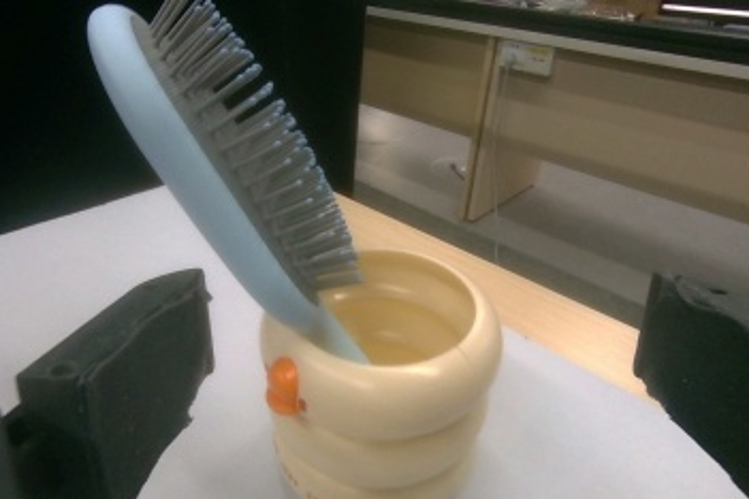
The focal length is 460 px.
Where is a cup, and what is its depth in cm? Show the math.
Location: (378, 421)
Edge pixels: (267, 381), (491, 381)
Apparent size = 491 - 267 = 224 px
Actual size ≈ 8.5 cm
Distance from the camera = focal length × actual size / apparent size = 460 × 8.5 / 224 = 17.5 cm
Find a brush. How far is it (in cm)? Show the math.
Location: (291, 250)
Edge pixels: (187, 212), (303, 140)
Apparent size = √((303 - 187)² + (212 - 140)²) = 137 px
Actual size ≈ 4.4 cm
Distance from the camera = focal length × actual size / apparent size = 460 × 4.4 / 137 = 14.8 cm
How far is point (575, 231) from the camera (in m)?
1.876
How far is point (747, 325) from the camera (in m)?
0.068
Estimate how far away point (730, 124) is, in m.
1.197
